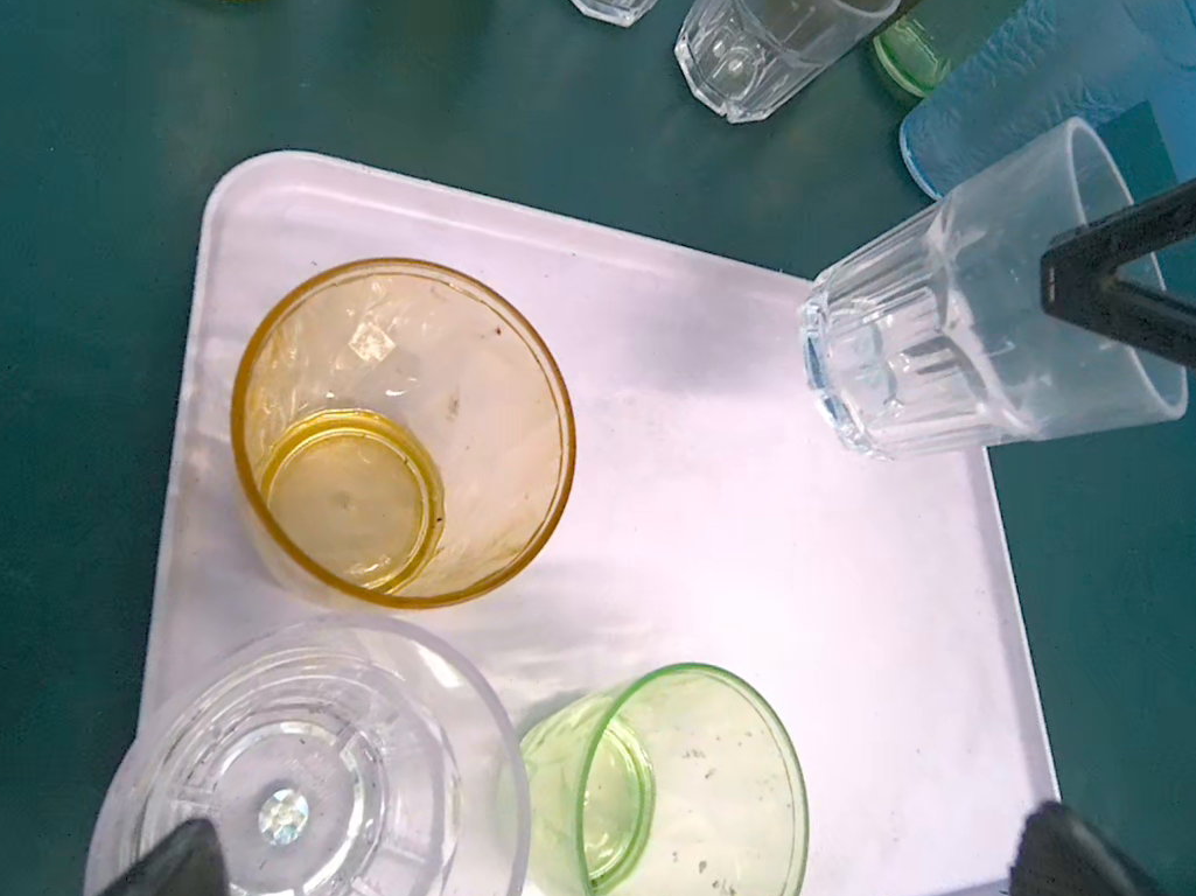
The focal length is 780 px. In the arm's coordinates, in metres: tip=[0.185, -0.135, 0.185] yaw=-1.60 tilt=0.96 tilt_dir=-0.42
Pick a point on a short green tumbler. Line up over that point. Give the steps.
Short green tumbler: at (662, 769)
Going straight down, the gripper lands at: (332, 788)
Error right in the image ≈ 0.108 m
Error up in the image ≈ 0.003 m
Image right, in the arm's axes = (cos(yaw), sin(yaw)) = (cos(-1.60), sin(-1.60)) = (-0.029, -1.000)
Image up, in the arm's axes = (-sin(yaw), cos(yaw)) = (1.000, -0.029)
Move = error right × image right + error up × image up = 0.108 × (-0.029, -1.000) + 0.003 × (1.000, -0.029) = (0.000, -0.108) m
Goal = tip + move = (0.185, -0.135) + (0.000, -0.108) = (0.185, -0.243) m
Distance to move = √(0.000² + (-0.108)²) = 0.108 m
Lined up before the move (within 0.02 m)? 0.108 ≥ 0.02, so no
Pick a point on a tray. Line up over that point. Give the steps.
Tray: at (787, 560)
Going straight down, the gripper lands at: (332, 788)
Error right in the image ≈ 0.180 m
Error up in the image ≈ 0.078 m
Image right, in the arm's axes = (cos(yaw), sin(yaw)) = (cos(-1.60), sin(-1.60)) = (-0.029, -1.000)
Image up, in the arm's axes = (-sin(yaw), cos(yaw)) = (1.000, -0.029)
Move = error right × image right + error up × image up = 0.180 × (-0.029, -1.000) + 0.078 × (1.000, -0.029) = (0.073, -0.182) m
Goal = tip + move = (0.185, -0.135) + (0.073, -0.182) = (0.258, -0.317) m
Distance to move = √(0.073² + (-0.182)²) = 0.196 m
Lined up before the move (within 0.02 m)? 0.196 ≥ 0.02, so no
